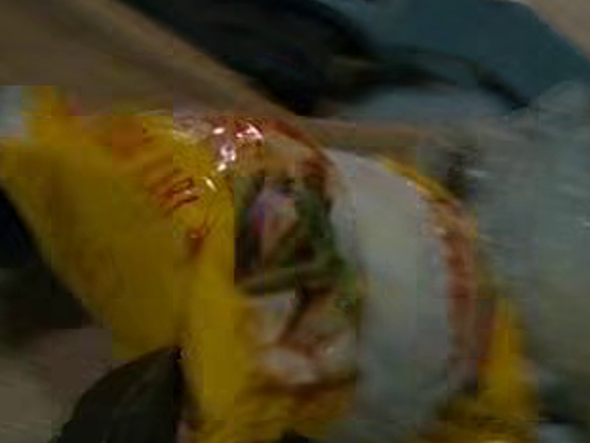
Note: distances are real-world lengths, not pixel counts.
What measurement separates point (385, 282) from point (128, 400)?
0.06 metres

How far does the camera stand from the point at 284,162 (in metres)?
0.12

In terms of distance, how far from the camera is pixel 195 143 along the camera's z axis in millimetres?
119

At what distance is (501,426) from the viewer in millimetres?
145

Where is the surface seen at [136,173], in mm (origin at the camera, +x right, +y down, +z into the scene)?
(-23, -7, 114)

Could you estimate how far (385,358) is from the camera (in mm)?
130

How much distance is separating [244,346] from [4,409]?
80mm

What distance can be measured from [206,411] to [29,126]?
2.08 inches

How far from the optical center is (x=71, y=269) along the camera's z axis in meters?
0.12

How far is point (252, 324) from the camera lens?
0.12 metres

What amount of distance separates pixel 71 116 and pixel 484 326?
0.08 m

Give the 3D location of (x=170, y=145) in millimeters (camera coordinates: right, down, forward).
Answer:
(-18, -11, 118)

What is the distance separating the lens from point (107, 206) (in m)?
0.11

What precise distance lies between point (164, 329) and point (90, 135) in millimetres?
32

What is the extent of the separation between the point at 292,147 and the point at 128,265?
0.109 ft

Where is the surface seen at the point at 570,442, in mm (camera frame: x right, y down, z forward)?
(57, 45, 153)

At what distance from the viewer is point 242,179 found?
12.0 cm

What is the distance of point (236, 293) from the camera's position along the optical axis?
4.47 inches
